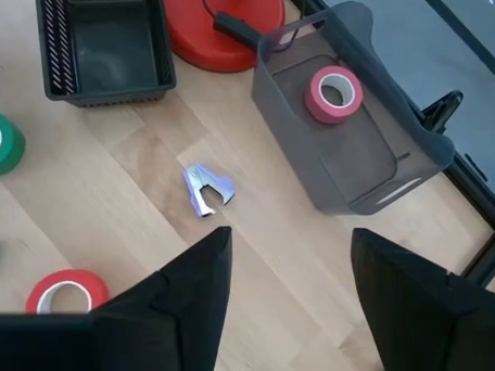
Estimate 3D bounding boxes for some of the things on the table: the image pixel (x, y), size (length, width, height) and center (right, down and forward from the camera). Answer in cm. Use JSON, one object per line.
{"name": "purple staple remover", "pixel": [197, 177], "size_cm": [5.4, 4.4, 2.1], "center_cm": [-3.9, 0.2, 36.5]}
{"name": "gray plastic bin", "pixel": [360, 165], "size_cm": [21.5, 15.6, 8.4], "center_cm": [10.3, -8.0, 37.5]}

